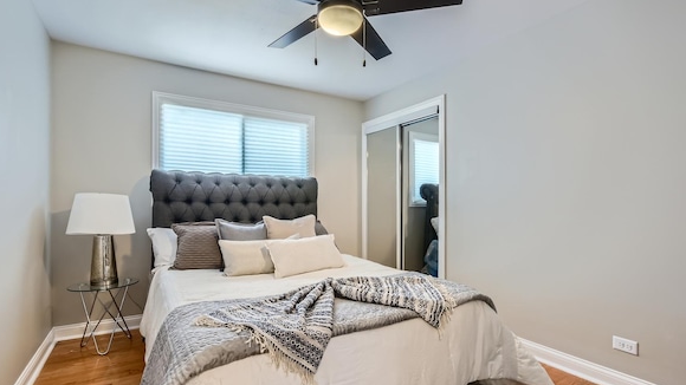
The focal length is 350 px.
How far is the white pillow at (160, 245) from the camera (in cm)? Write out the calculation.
Edges: (162, 227), (162, 267)
Actual size ≈ 32.7 cm
Size in the image = 267 − 227 = 40 px
Depth = focal length × actual size ÷ size in the image = 350 × 32.7 ÷ 40 = 286.1 cm
